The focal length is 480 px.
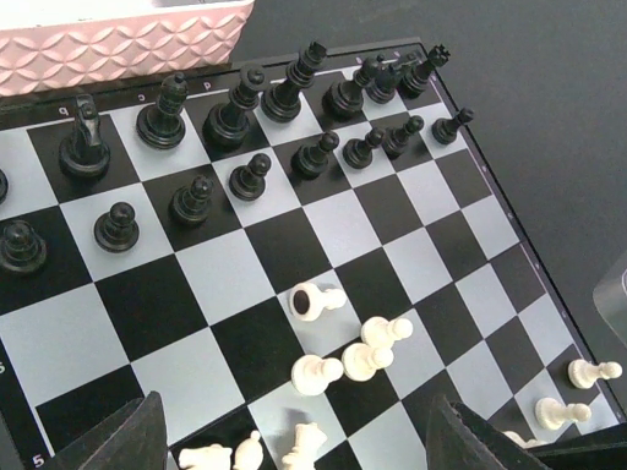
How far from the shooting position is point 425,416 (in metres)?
0.21

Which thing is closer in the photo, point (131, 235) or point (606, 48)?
point (131, 235)

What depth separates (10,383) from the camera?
14.4 cm

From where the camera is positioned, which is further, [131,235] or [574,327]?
[574,327]

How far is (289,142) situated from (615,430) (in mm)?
173

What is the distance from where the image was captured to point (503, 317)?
255 mm

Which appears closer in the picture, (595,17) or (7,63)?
(7,63)

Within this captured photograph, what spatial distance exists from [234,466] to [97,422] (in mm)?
48

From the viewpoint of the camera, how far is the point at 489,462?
0.216 ft

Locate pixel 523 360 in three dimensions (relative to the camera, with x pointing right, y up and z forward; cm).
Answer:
(11.0, -6.6, 25.1)

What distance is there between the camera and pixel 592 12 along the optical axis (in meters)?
0.48

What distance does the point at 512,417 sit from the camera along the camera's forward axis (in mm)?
233

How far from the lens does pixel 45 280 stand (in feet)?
0.52

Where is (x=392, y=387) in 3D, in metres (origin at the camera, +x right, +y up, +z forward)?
(0.034, -0.067, 0.208)

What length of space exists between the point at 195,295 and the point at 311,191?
2.97 inches

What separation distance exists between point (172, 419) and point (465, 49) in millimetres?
318

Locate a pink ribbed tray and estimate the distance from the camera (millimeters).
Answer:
[61, 31], 163 millimeters

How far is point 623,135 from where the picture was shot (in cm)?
42.4
